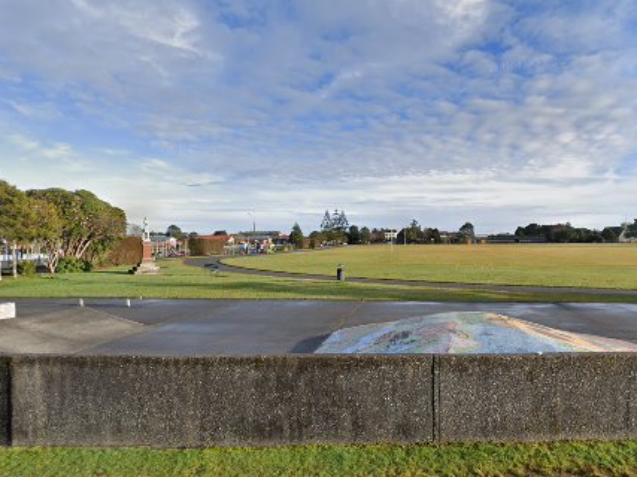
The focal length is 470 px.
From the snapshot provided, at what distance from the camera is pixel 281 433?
505 cm

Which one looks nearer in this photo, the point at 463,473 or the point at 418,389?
the point at 463,473

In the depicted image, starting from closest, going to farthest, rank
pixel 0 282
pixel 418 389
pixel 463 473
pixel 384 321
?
1. pixel 463 473
2. pixel 418 389
3. pixel 384 321
4. pixel 0 282

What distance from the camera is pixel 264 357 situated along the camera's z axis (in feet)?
16.8

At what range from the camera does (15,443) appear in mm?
5461

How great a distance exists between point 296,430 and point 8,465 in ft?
8.99

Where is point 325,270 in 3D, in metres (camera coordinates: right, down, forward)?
(0.71, 2.52, 36.52)

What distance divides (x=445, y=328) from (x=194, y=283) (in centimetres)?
1945

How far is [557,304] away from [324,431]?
13.2m

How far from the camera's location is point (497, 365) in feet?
15.7

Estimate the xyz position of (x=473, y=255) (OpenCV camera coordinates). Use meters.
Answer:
(21.47, 2.41, 61.89)

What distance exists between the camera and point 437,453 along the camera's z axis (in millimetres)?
4550

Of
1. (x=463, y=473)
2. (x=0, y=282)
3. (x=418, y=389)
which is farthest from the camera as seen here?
(x=0, y=282)

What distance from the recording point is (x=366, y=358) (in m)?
4.97

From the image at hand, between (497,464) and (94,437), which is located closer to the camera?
(497,464)

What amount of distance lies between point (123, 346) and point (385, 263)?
124ft

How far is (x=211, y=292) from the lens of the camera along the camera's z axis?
67.4ft

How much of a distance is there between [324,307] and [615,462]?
463 inches

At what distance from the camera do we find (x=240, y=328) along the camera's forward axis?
1208 cm

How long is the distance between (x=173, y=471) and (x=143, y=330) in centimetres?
819

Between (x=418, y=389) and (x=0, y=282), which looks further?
(x=0, y=282)

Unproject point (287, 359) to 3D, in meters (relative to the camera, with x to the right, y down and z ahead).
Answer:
(-0.31, 1.31, 5.08)

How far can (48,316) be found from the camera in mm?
12727
